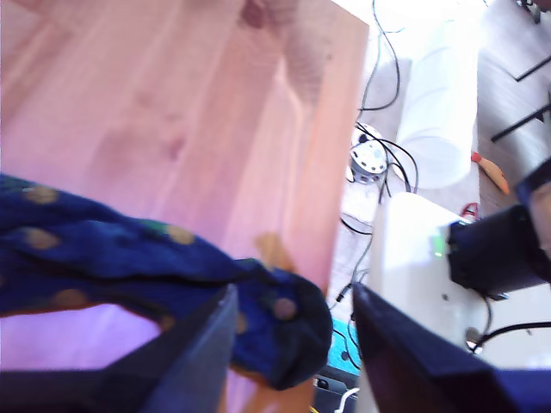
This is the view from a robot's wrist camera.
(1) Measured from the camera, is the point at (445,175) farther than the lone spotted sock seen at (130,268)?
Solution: Yep.
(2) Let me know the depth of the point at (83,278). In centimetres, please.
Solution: ~19.4 cm.
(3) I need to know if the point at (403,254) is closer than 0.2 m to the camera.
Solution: Nope.
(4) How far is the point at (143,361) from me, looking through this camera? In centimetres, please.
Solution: ~8.3 cm.
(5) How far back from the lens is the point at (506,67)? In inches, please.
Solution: ~99.8 in.
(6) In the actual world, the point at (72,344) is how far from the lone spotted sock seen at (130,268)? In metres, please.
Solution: ~0.052 m.
